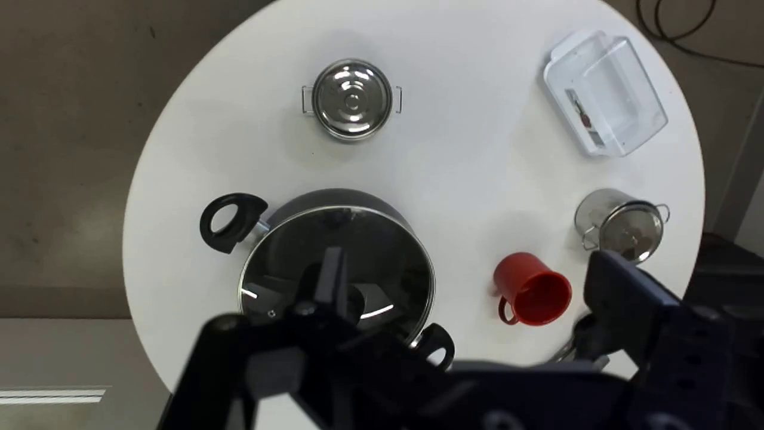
Before I do anything, I need to know how wide the small silver tin @ (x=351, y=102) is. (in cm) A rough figure will do.
Answer: 10 centimetres.
Depth of the small silver tin @ (x=351, y=102) from the viewer in cm? A rough figure will do.
Answer: 55 centimetres.
depth of the red mug @ (x=526, y=289)
(in cm) A rough figure will do.
Answer: 67 centimetres.
please estimate depth for the lid @ (x=364, y=245)
(in cm) A rough figure will do.
Answer: 61 centimetres.
